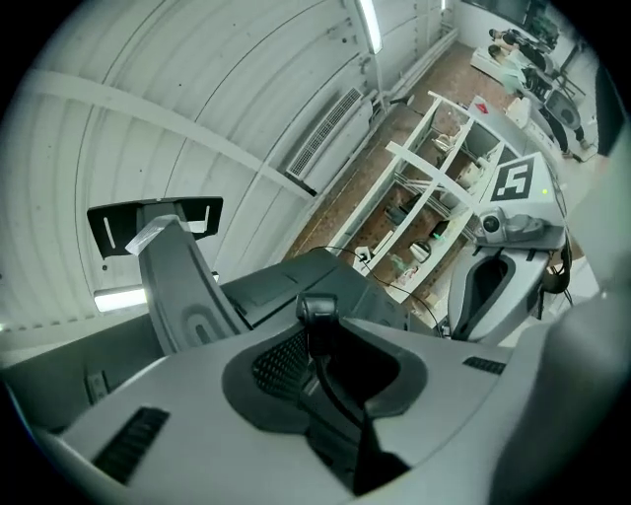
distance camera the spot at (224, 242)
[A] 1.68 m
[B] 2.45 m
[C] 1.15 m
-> A
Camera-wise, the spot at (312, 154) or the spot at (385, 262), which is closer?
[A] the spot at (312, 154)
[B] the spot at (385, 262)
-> A
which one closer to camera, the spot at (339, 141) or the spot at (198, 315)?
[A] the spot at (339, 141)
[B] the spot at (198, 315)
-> B
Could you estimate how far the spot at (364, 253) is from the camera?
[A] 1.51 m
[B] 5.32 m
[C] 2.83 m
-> A
